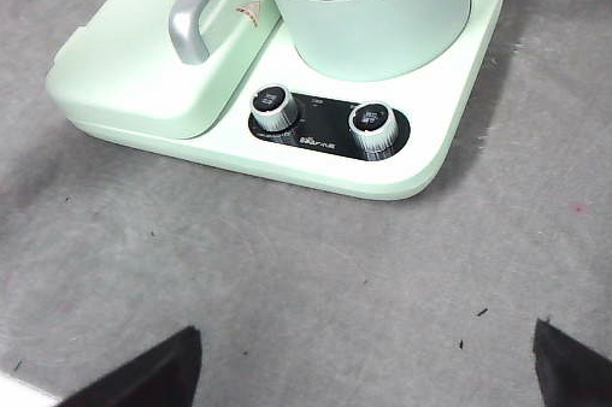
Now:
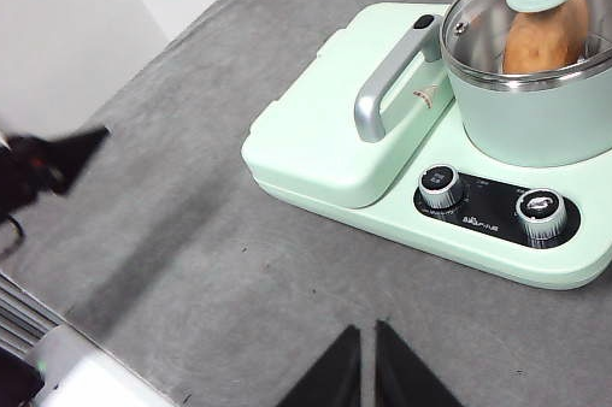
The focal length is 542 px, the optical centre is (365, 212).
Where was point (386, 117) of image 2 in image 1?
[207, 36]
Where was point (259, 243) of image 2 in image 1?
[84, 190]
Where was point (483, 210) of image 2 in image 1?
[319, 128]
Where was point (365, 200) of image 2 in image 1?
[195, 129]
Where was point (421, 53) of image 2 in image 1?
out of view
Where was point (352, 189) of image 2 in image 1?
[178, 118]
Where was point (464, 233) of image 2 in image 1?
[302, 154]
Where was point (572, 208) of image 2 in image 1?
[402, 119]
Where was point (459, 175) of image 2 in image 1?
[292, 95]
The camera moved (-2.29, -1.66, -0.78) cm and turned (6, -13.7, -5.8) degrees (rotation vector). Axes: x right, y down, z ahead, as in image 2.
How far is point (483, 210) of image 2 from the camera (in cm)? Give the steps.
Same point in image 1: (319, 128)
Lens distortion: small
Corrected for the turn = (319, 128) rotated by (-6, 13.7, 5.8) degrees = (455, 187)
Parallax in x = 455 - 483 = -28 px
Pixels from centre = 455 - 365 = 90 px
Depth = (focal length * move right - pixels from centre * move ahead) / parallax = (542 * (-2.29) - 90 * (-0.78)) / (-28) = (-1241.18 - (-70.2)) / (-28) = -1170.98 / (-28) = 41.8 cm
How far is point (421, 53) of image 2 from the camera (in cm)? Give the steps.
Same point in image 1: out of view, so can't triangulate
Depth by eye ~ 49.9 cm
